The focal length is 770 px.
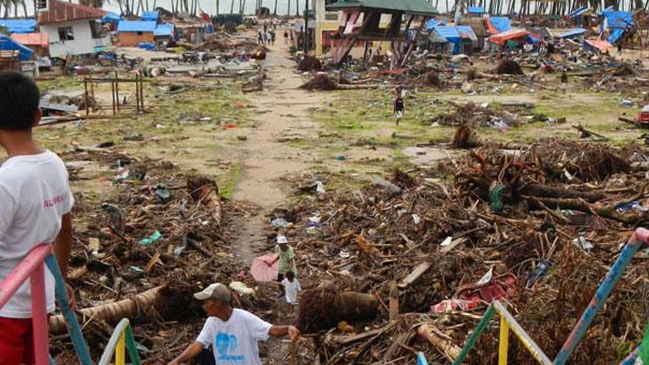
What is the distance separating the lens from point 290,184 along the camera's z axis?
541 inches

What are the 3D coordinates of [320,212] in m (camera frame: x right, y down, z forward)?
(-0.05, 0.44, 11.63)

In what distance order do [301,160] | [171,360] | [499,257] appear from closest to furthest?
[171,360] < [499,257] < [301,160]

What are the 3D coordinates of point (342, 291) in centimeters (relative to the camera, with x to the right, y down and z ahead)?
(19, 114, 807)

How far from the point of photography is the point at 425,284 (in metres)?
8.19

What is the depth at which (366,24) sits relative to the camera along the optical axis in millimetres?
36804

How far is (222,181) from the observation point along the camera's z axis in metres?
14.0

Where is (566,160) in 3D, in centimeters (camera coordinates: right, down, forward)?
(373, -34, 1169)

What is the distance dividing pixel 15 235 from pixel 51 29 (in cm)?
4067

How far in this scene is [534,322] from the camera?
5.74 meters

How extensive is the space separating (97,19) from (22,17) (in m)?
22.8

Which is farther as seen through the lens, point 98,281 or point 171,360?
point 98,281

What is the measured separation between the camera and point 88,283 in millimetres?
8434

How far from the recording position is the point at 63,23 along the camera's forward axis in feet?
134

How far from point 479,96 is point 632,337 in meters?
21.2

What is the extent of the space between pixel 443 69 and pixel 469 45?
1166cm

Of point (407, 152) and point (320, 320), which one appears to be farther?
point (407, 152)

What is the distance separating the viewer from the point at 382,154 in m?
16.3

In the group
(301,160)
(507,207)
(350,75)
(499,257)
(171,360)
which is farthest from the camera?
(350,75)

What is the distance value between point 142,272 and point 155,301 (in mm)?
950

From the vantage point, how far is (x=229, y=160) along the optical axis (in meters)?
16.1

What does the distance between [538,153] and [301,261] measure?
175 inches

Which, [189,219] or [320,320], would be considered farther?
[189,219]
